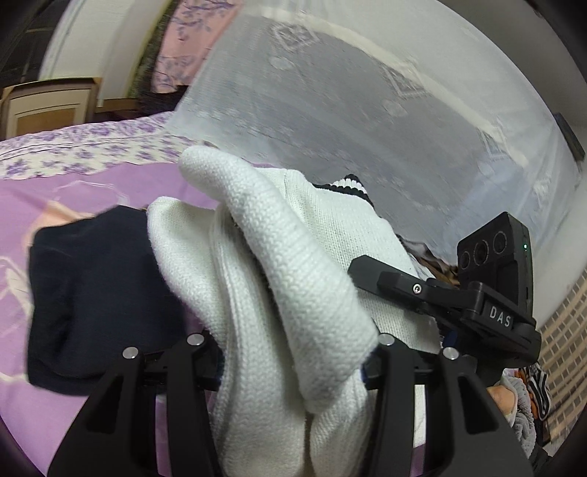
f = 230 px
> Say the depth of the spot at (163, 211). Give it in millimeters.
122 millimeters
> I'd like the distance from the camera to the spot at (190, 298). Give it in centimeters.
9.2 centimeters
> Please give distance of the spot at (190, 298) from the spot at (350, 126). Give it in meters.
0.808 meters
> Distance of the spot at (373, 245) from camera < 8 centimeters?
No
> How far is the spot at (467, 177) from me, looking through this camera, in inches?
26.1 inches
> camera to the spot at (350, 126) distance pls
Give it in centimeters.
72.1 centimeters
